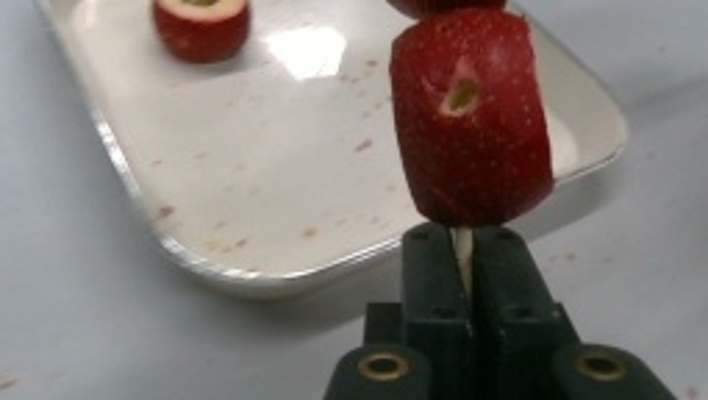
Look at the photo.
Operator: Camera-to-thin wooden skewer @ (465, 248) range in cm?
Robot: Approximately 9.1 centimetres
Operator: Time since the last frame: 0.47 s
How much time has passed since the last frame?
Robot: 0.47 s have passed since the last frame.
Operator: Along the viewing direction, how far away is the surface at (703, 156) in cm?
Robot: Approximately 21.4 centimetres
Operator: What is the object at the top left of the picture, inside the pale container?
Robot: It is a cut piece of red-skinned fruit that looks like apple.
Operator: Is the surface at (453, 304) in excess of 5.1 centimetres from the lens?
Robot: Yes
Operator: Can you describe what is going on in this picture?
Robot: A black two-jawed gripper is holding a thin stick with pieces of red-skinned fruit on it. Behind it, a shiny-rimmed pale tray with another fruit piece sits on a light surface. Small reddish bits are scattered around.
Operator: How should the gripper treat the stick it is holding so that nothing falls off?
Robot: Keep a firm, steady grip on the stick and move it slowly and smoothly.
